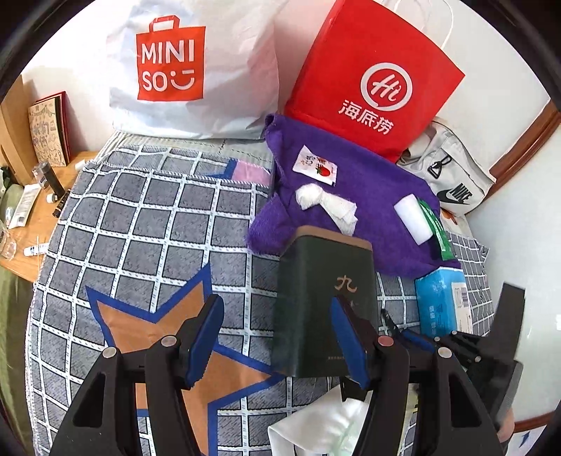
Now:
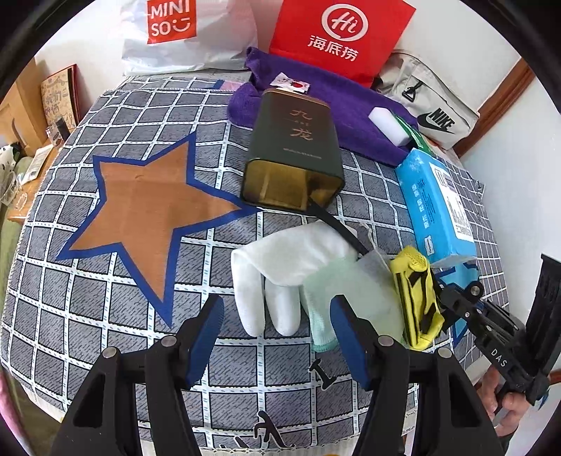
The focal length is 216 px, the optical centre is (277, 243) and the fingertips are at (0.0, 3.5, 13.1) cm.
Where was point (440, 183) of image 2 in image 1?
[457, 305]
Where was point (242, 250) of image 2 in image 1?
[276, 427]
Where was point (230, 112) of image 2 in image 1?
[252, 241]
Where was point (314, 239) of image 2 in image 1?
[339, 408]
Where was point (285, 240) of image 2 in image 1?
[314, 414]
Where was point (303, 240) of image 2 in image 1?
[329, 410]
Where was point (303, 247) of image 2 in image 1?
[330, 416]
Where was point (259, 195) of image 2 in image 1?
[290, 368]
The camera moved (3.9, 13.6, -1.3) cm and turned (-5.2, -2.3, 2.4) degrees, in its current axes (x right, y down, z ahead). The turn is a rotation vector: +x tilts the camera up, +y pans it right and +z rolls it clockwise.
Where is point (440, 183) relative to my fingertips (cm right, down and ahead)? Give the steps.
Same point in image 1: (457, 305)
Lens distortion: too large to triangulate
Depth ≈ 21.8 cm
Right of the camera ≈ 21.7 cm
Down from the camera ≈ -8.0 cm
Offset = (right, down, depth) - fingertips = (21.7, -8.0, 21.8) - (0.0, 3.5, 13.1) = (21.7, -11.5, 8.7) cm
Between the fingers? no
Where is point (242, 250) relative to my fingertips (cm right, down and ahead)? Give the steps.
Same point in image 1: (276, 427)
Lens distortion: too large to triangulate
Depth ≈ 15.6 cm
Right of the camera = (x - centre x) · depth / focal length = (242 - 277) · 15.6 / 216 = -2.5 cm
Down from the camera = (y - centre y) · depth / focal length = (250 - 243) · 15.6 / 216 = 0.5 cm
Offset = (right, down, depth) - fingertips = (-2.5, 0.5, 15.6) - (0.0, 3.5, 13.1) = (-2.5, -3.0, 2.5) cm
Between the fingers? no
